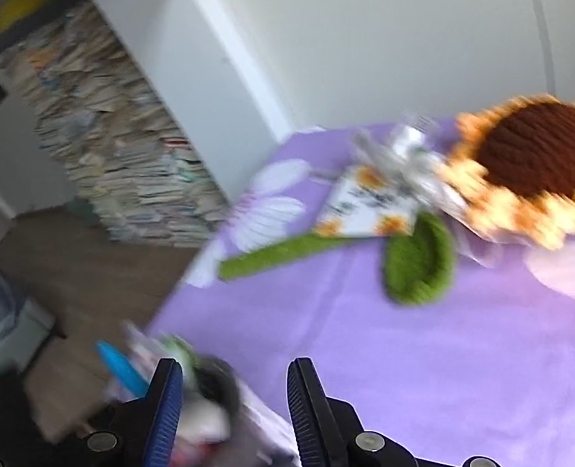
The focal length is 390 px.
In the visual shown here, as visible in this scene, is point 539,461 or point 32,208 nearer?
point 539,461

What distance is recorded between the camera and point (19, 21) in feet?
1.117

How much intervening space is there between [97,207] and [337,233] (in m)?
1.538

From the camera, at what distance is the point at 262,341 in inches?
12.49

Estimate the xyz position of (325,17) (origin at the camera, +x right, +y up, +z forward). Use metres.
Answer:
(0.076, 0.377, 0.603)

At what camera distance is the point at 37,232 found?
8.291ft

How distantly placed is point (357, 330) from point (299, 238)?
0.107m

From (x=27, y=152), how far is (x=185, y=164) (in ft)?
5.843

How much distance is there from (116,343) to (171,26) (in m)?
1.033

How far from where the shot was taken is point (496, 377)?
0.710 ft

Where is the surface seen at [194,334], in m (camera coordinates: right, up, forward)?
(-0.088, -0.096, 0.354)

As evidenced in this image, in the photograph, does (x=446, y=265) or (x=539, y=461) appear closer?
(x=539, y=461)

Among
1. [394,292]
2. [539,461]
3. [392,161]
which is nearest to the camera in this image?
[539,461]

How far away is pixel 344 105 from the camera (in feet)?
2.391

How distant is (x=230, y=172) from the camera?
3.002 ft

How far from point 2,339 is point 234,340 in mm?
1317

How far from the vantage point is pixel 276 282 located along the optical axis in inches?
14.35

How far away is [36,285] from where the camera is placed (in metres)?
1.844

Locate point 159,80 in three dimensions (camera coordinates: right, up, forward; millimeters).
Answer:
(-268, 341, 771)

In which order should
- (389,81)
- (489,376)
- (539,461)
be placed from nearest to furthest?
(539,461)
(489,376)
(389,81)

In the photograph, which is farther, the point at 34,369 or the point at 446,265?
the point at 34,369

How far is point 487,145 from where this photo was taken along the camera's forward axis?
0.291 metres

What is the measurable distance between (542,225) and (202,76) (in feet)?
2.226
